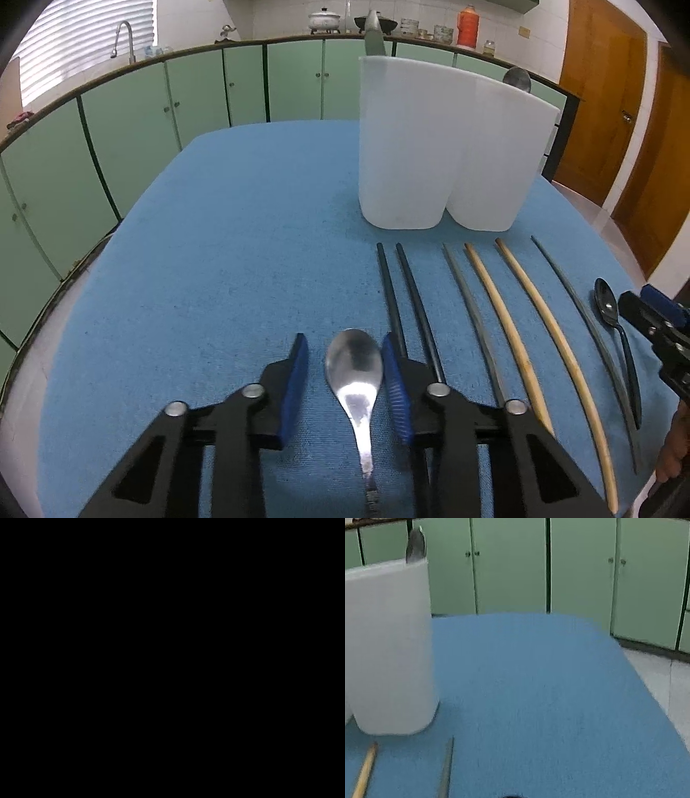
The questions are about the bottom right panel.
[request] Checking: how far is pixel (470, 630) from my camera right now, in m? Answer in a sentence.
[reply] The estimated depth of pixel (470, 630) from the camera is 0.427 m.
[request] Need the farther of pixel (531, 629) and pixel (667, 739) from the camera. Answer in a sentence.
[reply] Looking at pixel (531, 629) and pixel (667, 739), the one further back is pixel (531, 629).
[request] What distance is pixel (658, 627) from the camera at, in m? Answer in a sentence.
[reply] From the look of it, pixel (658, 627) is 1.580 m from the camera.
